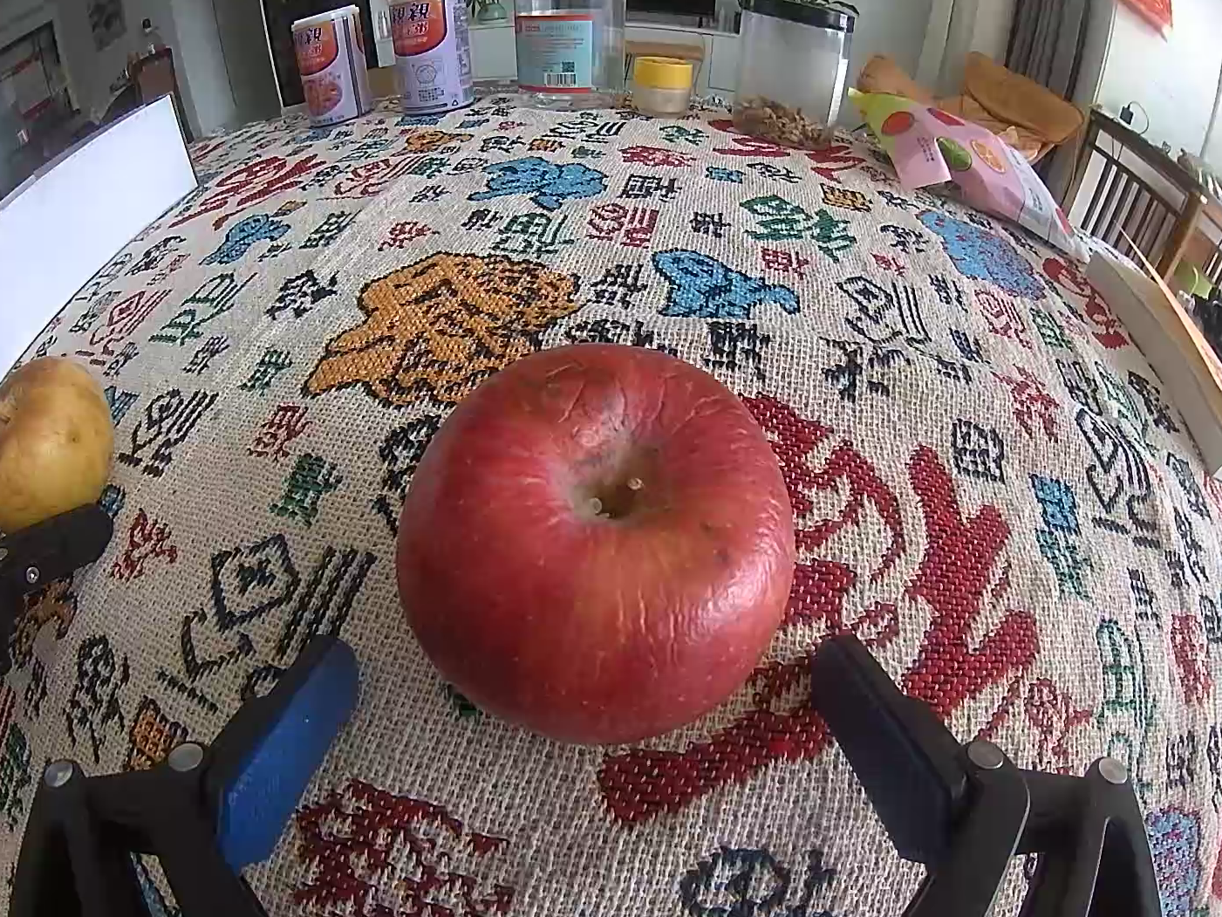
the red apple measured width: 0.06 meters
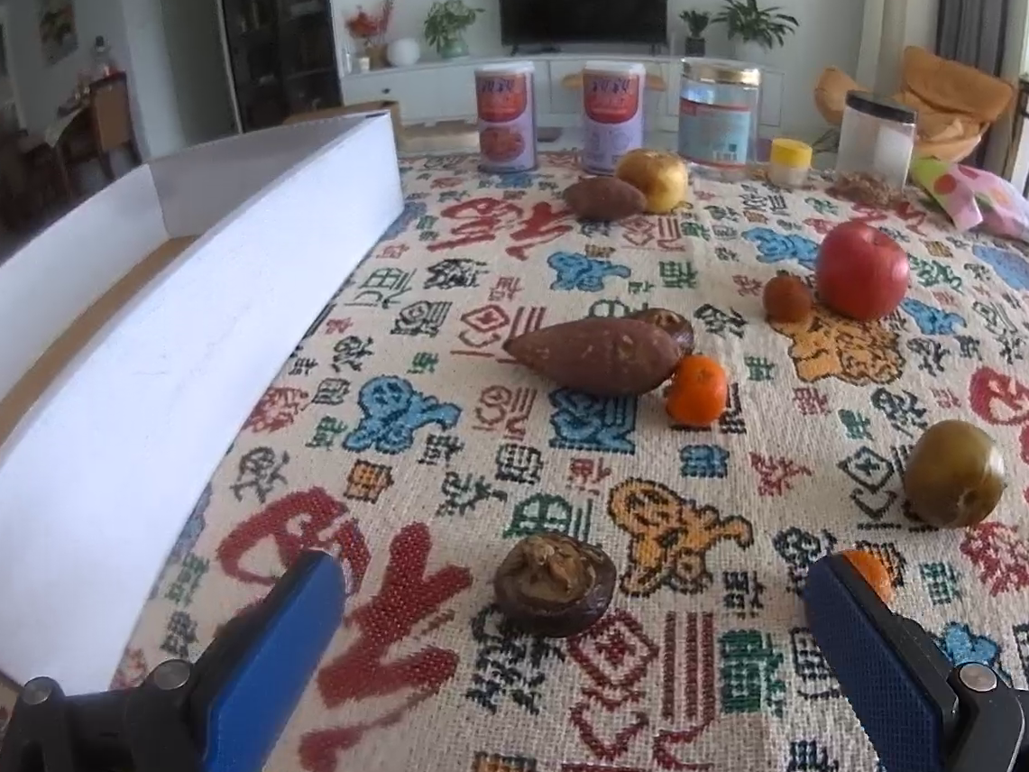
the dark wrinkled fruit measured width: 0.04 meters
